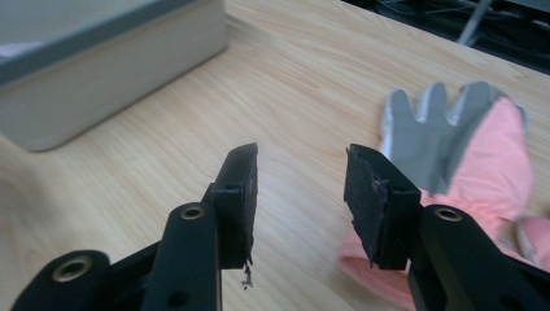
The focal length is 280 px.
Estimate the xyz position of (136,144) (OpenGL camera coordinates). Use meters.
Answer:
(-0.128, 0.010, -0.261)

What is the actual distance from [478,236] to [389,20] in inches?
16.28

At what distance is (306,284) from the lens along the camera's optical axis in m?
0.185

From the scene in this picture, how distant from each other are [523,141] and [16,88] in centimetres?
36.2

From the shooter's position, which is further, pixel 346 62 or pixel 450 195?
pixel 346 62

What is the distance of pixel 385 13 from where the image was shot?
1599 millimetres

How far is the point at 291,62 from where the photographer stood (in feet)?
1.103

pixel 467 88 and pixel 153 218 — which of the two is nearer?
pixel 153 218

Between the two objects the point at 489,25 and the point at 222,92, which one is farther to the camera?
the point at 489,25

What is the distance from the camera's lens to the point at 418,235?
71 millimetres

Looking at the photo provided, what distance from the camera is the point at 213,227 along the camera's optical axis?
6.4 centimetres

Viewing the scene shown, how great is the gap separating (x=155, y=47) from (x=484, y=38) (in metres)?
1.728

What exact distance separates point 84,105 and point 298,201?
21.1 cm

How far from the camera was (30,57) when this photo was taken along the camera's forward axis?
201 mm

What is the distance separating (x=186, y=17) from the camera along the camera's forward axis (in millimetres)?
280

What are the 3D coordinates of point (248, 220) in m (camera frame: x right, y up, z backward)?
(-0.007, -0.018, -0.078)

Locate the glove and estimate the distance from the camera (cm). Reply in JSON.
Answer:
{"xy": [467, 149], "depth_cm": 19.6}

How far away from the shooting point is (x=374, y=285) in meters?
0.176
